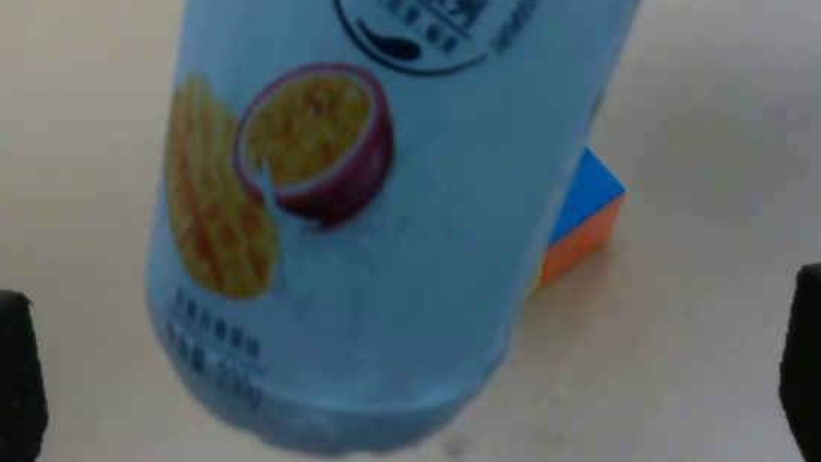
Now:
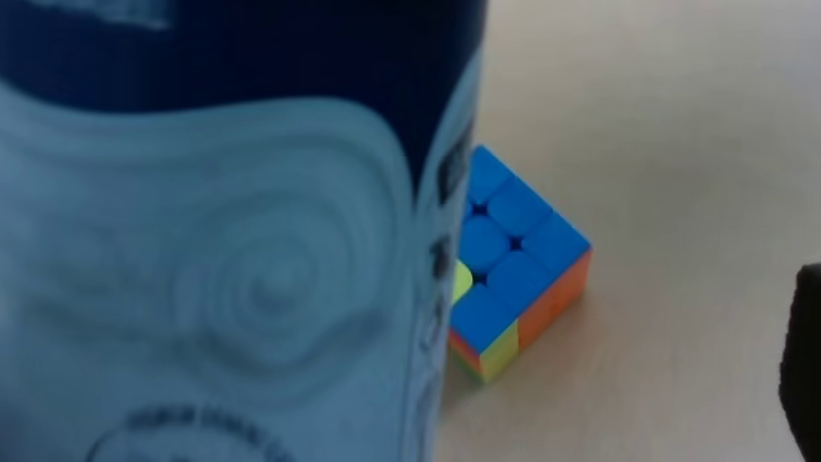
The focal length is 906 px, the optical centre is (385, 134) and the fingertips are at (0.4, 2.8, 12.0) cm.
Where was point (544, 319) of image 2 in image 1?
[567, 260]
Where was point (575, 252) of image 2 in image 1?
[608, 196]
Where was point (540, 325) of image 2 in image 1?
[562, 265]
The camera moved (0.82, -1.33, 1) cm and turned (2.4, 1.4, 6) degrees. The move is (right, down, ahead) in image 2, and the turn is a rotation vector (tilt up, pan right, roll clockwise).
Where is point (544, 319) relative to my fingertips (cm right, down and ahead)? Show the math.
Same point in image 1: (567, 260)
Lens distortion: small
With the camera's turn undone = (567, 260) rotated by (-2.4, -1.4, -6) degrees = (559, 280)
Shift in y = 280 - 319 = -39 px
Pixels from centre = 280 - 134 = 146 px
Depth = (focal length * move down - pixels from centre * move ahead) / shift = (906 * (-1.33) - 146 * 1) / (-39) = (-1204.98 - 146) / (-39) = -1350.98 / (-39) = 34.6 cm
Right of the camera = (x - centre x) * depth / focal length = (544 - 385) * 34.6 / 906 = 6.1 cm
Down from the camera = (y - centre y) * depth / focal length = (319 - 134) * 34.6 / 906 = 7.1 cm
Offset = (right, down, depth) - fingertips = (6.1, 7.1, 34.6) - (0.4, 2.8, 12.0) = (5.7, 4.3, 22.6) cm
Is that point where the fingertips would close? no
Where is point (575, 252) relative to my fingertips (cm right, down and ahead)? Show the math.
Same point in image 1: (608, 196)
Lens distortion: small
With the camera's turn undone = (608, 196) rotated by (-2.4, -1.4, -6) degrees = (593, 211)
Shift in y = 211 - 252 = -41 px
Pixels from centre = 211 - 134 = 77 px
Depth = (focal length * move down - pixels from centre * move ahead) / shift = (906 * (-1.33) - 77 * 1) / (-41) = (-1204.98 - 77) / (-41) = -1281.98 / (-41) = 31.3 cm
Right of the camera = (x - centre x) * depth / focal length = (575 - 385) * 31.3 / 906 = 6.6 cm
Down from the camera = (y - centre y) * depth / focal length = (252 - 134) * 31.3 / 906 = 4.1 cm
Offset = (right, down, depth) - fingertips = (6.6, 4.1, 31.3) - (0.4, 2.8, 12.0) = (6.2, 1.3, 19.3) cm
Is that point where the fingertips would close? no
